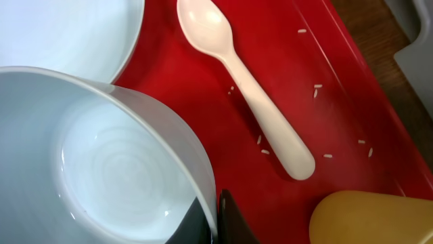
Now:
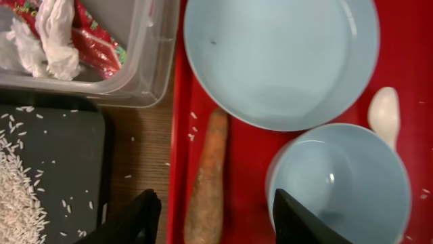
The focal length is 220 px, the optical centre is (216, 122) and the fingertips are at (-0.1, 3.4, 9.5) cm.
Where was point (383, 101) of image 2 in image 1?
[184, 0]
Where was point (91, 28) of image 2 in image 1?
out of view
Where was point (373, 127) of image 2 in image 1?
[189, 40]
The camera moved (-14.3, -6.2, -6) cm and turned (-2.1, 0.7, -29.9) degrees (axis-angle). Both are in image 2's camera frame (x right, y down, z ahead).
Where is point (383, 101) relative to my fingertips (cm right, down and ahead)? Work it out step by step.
Same point in image 1: (184, 0)
Lens distortion: small
Without the rotation = (184, 0) rotated by (2.1, -0.7, 29.9) degrees = (249, -11)
Parallax in x = 249 − 383 = -134 px
Pixels from centre = 249 − 216 = 33 px
Depth = (focal length × move right − pixels from centre × move ahead) ÷ parallax = (220 × (-14.3) − 33 × (-6)) ÷ (-134) = (-3146 − (-198)) ÷ (-134) = -2948 ÷ (-134) = 22.0 cm
Right of the camera ≈ 16.9 cm
Down from the camera ≈ -2.2 cm
From the fingertips = (right, down, depth) − fingertips = (16.9, -2.2, 22.0) − (-0.1, 3.4, 9.5) = (17.0, -5.6, 12.5) cm
Between the fingers? no
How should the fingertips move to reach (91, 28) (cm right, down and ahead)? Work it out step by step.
Same point in image 1: out of view, so can't triangulate
Depth ≈ 18.8 cm
Right of the camera = (x − centre x) × depth ÷ focal length = (91 − 216) × 18.8 ÷ 220 = -10.7 cm
Down from the camera = (y − centre y) × depth ÷ focal length = (28 − 122) × 18.8 ÷ 220 = -8.0 cm
From the fingertips = (right, down, depth) − fingertips = (-10.7, -8.0, 18.8) − (-0.1, 3.4, 9.5) = (-10.6, -11.4, 9.3) cm
Between the fingers? no
